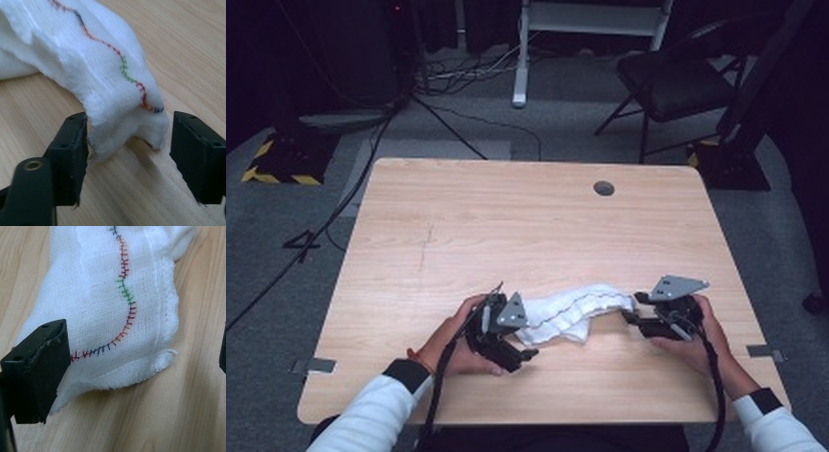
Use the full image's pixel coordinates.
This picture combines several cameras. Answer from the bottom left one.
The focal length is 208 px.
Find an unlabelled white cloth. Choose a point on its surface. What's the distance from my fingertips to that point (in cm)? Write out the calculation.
Where the fingertips would meet: at (150, 349), depth ≈ 11.2 cm
Unlabelled white cloth: at (120, 308), depth ≈ 10.9 cm
Ahead = object depth − fingertip depth = 10.9 − 11.2 = -0.3 cm
Right of the fingertips ≈ -1.6 cm
Down from the fingertips ≈ -2.1 cm
Total distance = √(ahead² + right² + down²) = √((-0.3)² + (-1.6)² + (-2.1)²) = 2.7 cm
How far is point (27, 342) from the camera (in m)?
0.08
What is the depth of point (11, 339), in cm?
13.5
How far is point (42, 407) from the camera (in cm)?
7.3
